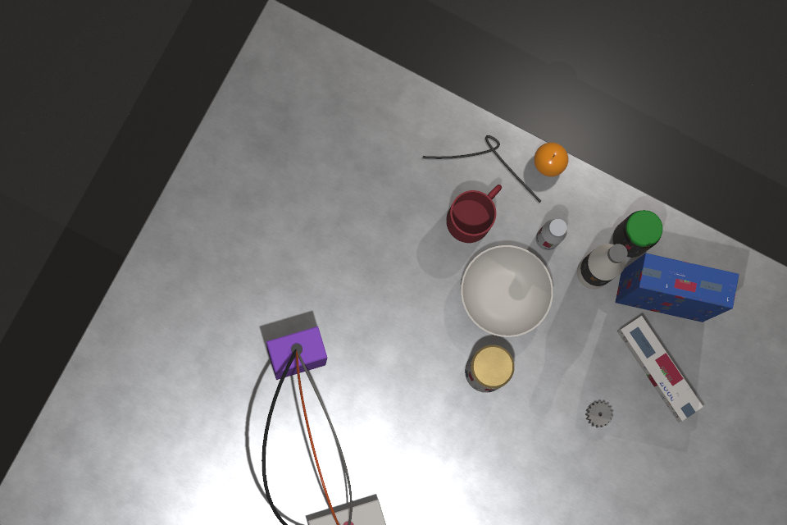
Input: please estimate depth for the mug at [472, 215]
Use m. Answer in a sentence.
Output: From the lens, the mug at [472, 215] is about 3.00 metres away.
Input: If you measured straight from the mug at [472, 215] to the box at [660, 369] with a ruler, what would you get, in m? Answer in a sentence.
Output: Between the mug at [472, 215] and the box at [660, 369], the distance is 0.43 metres.
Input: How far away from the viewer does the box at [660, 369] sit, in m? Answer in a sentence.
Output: The z-distance from the camera to the box at [660, 369] is 2.95 metres.
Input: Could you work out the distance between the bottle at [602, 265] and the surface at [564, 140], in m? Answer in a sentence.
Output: Measured point to point, the bottle at [602, 265] and the surface at [564, 140] are 1.03 metres apart.
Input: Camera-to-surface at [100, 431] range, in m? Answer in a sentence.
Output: By my estimate, the surface at [100, 431] is 2.91 metres from the camera.
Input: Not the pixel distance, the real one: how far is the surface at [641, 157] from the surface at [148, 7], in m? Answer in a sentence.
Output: From the surface at [641, 157] to the surface at [148, 7] it is 1.16 metres.
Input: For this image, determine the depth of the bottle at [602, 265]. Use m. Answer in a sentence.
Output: Relative to the camera, the bottle at [602, 265] sits at a depth of 2.83 metres.
